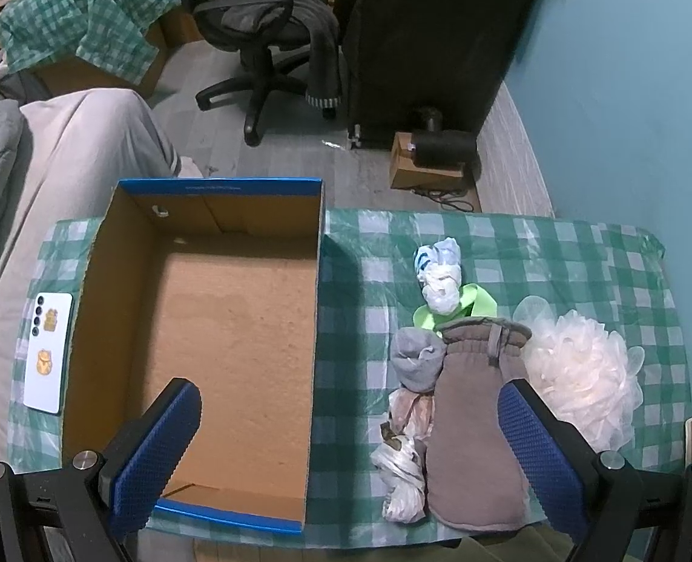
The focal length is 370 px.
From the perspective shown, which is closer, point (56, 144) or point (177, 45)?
point (56, 144)

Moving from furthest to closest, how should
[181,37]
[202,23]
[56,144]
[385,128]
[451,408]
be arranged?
[181,37] > [385,128] > [202,23] > [56,144] > [451,408]

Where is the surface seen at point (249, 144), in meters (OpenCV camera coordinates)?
(-0.372, -0.521, 1.325)

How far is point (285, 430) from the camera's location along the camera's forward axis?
355mm

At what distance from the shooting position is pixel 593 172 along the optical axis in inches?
24.61

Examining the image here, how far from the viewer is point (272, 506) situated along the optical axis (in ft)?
0.95

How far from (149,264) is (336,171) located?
1.00 m

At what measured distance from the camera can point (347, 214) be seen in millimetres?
442

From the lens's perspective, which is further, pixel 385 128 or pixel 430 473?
pixel 385 128

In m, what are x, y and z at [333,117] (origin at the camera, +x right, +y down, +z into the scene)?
(-0.049, -0.657, 1.390)

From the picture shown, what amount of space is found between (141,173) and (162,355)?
34.92 inches

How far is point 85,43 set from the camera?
912mm

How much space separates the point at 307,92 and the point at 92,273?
1156 mm

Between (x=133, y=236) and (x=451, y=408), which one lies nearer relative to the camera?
(x=451, y=408)

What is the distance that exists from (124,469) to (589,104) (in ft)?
2.86

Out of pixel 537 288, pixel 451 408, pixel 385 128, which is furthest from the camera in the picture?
pixel 385 128

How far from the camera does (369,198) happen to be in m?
1.27

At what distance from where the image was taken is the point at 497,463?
27.3cm

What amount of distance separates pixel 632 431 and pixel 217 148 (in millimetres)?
1495

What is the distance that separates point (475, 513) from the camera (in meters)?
0.27

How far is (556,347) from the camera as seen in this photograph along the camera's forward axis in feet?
0.99

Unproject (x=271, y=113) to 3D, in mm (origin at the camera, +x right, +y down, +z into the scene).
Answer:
(-307, -688, 1398)

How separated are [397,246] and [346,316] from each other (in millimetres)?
104
